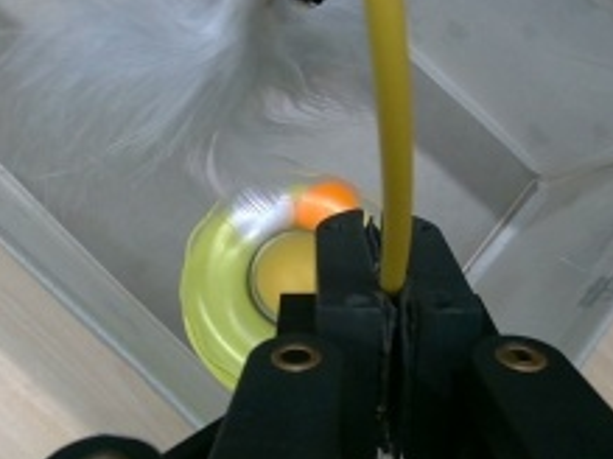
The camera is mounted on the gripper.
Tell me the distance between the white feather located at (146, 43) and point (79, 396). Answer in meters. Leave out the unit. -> 0.251
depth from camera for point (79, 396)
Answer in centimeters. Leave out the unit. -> 40.9
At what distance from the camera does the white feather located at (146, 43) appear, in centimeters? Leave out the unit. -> 44.2
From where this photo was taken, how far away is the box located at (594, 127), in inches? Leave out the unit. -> 14.6
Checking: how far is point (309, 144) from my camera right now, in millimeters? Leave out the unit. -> 443
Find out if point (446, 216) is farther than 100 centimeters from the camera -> nope
